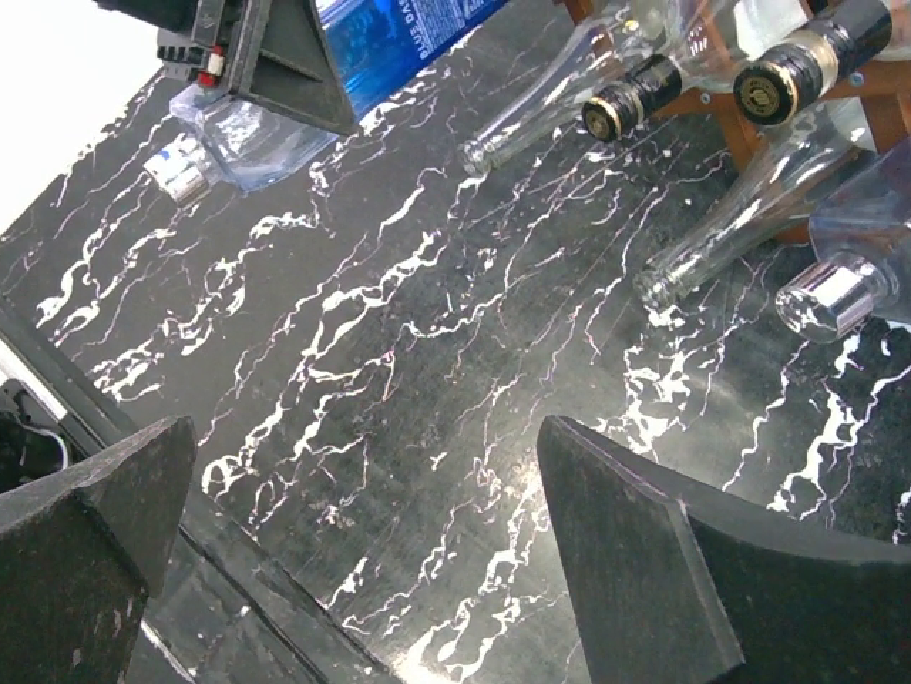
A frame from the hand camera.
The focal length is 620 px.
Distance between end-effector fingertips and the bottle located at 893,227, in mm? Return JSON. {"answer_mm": 273}
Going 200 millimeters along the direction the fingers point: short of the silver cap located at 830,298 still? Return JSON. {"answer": false}
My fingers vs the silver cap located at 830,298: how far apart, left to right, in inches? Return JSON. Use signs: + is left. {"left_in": -8.5}
